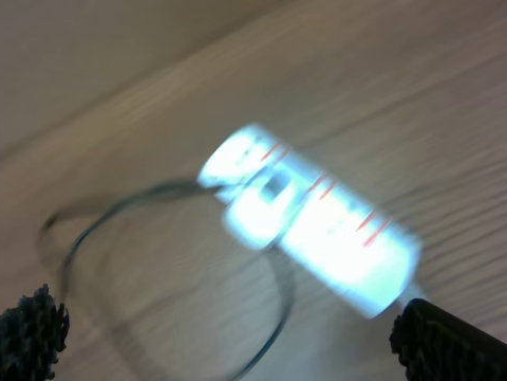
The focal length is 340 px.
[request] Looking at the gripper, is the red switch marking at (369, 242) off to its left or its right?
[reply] right
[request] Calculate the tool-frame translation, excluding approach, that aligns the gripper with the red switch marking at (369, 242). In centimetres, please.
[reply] right: 10.8 centimetres and down: 8.7 centimetres
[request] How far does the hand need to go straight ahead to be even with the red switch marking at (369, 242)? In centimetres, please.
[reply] around 16.8 centimetres
